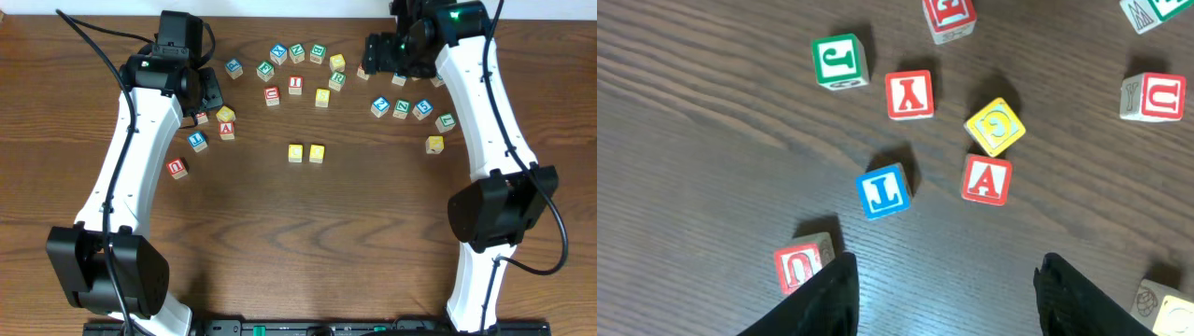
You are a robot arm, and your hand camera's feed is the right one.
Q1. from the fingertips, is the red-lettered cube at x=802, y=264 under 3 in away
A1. No.

